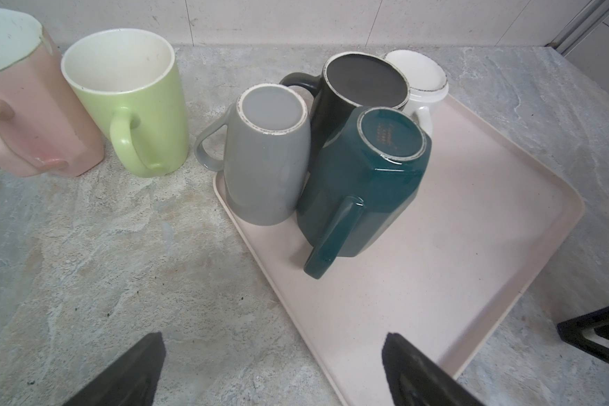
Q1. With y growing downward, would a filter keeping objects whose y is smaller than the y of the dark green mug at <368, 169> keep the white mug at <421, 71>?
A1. Yes.

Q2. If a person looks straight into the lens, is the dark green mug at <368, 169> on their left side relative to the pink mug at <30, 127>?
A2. Yes.

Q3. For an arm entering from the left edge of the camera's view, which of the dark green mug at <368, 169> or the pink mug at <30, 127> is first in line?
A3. The pink mug.

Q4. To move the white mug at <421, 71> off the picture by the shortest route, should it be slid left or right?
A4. Right.

